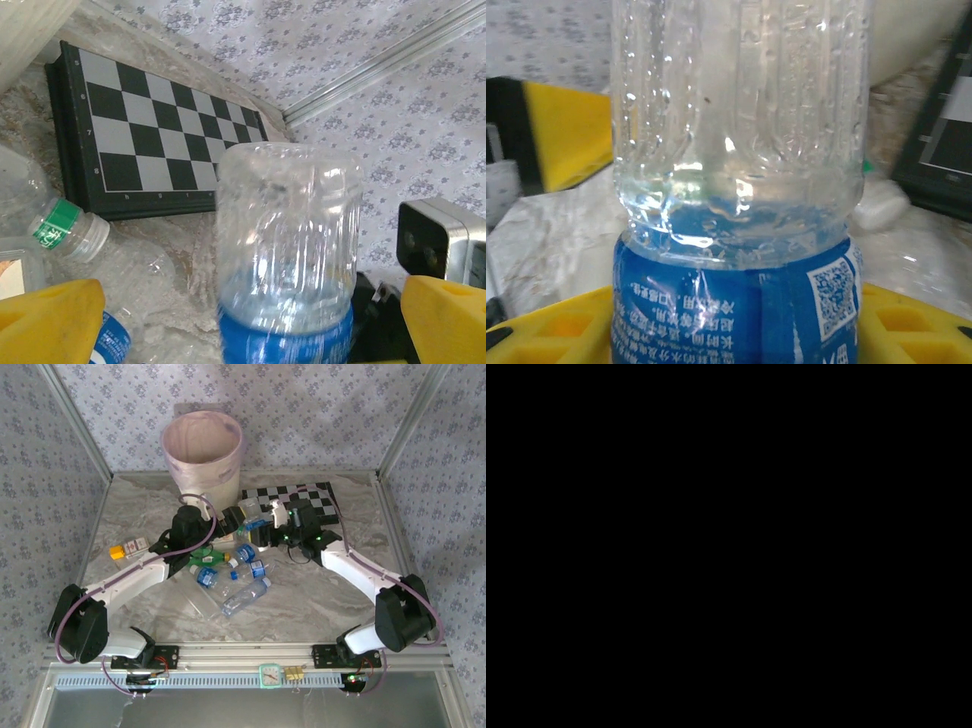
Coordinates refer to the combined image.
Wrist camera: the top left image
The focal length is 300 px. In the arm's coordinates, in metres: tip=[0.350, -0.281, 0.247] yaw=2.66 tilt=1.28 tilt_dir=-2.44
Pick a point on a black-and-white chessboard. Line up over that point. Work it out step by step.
Black-and-white chessboard: at (152, 136)
Going straight down, the gripper lands at: (2, 355)
Offset right in the picture: about 0.041 m
Offset up in the picture: about 0.219 m
Picture right, in the arm's axes = (cos(yaw), sin(yaw)) = (cos(2.66), sin(2.66)) = (-0.886, 0.463)
Picture up, in the arm's axes = (-sin(yaw), cos(yaw)) = (-0.463, -0.886)
Move = offset right * picture right + offset up * picture up = 0.041 * (-0.886, 0.463) + 0.219 * (-0.463, -0.886) = (-0.138, -0.175) m
Target = tip + move = (0.350, -0.281) + (-0.138, -0.175) = (0.212, -0.456) m
Length of the move = sqrt((-0.138)^2 + (-0.175)^2) = 0.223 m
Already lined up (within 0.02 m)? 0.223 >= 0.02, so no
